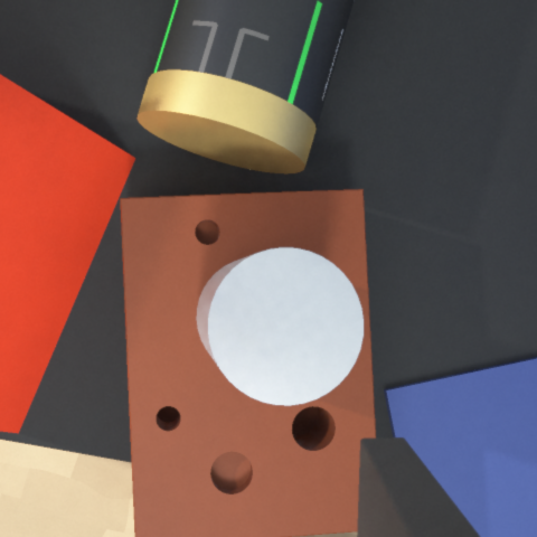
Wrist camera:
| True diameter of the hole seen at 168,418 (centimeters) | 0.9 |
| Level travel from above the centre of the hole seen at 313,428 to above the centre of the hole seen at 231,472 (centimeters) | 3.4 |
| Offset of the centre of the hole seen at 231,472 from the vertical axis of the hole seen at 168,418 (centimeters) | 3.1 |
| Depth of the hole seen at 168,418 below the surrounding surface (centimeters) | 1.7 |
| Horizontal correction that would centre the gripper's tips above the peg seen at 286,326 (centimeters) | 4.4 |
